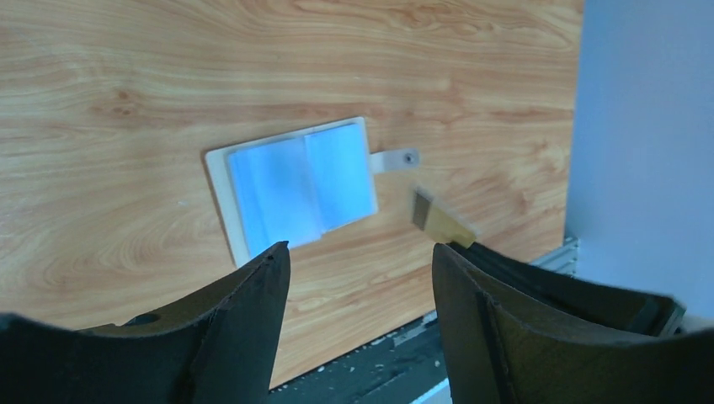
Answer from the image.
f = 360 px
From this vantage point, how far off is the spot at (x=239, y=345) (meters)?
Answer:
0.088 m
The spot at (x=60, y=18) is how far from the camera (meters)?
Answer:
0.223 m
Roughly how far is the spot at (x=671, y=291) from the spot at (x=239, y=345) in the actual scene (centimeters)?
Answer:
80.5 cm
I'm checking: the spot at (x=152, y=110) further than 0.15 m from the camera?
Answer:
yes
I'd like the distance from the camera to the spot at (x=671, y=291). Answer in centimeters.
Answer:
63.7 cm
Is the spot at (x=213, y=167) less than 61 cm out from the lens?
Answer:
yes
